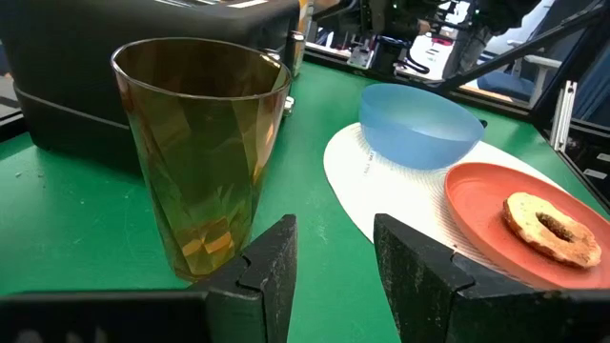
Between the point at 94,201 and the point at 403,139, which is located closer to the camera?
the point at 94,201

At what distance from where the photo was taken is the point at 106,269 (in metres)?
0.224

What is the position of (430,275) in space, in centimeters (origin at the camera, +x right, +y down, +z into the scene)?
(2.7, 2.2, 6.7)

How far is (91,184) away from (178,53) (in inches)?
7.10

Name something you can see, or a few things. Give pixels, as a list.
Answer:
- amber glass [203, 156]

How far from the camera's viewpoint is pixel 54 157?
30.4 centimetres

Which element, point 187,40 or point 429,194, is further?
point 429,194

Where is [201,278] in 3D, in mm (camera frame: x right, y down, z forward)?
(-75, 73, 217)

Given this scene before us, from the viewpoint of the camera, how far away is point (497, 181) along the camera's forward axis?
0.410 m

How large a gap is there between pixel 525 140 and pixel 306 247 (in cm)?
56.1

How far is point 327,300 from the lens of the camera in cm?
24.2

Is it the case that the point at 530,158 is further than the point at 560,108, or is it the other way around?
the point at 560,108

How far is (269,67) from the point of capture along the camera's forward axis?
18.3 centimetres

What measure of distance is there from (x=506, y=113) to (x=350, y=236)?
0.610 meters

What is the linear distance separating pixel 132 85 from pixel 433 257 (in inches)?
5.28

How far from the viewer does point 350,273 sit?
0.266 meters

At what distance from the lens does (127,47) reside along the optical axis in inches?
6.18

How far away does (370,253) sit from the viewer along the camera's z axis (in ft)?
0.946
